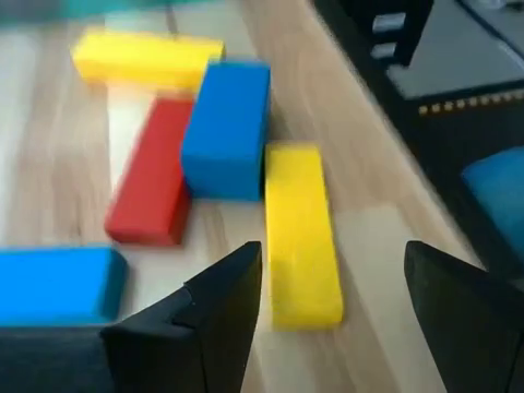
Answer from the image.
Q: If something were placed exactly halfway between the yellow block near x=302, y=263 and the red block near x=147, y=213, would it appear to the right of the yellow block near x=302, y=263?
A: No
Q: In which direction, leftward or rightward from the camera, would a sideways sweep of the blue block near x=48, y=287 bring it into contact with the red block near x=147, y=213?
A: Rightward
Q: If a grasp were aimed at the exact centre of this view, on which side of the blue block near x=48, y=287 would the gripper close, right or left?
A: Right
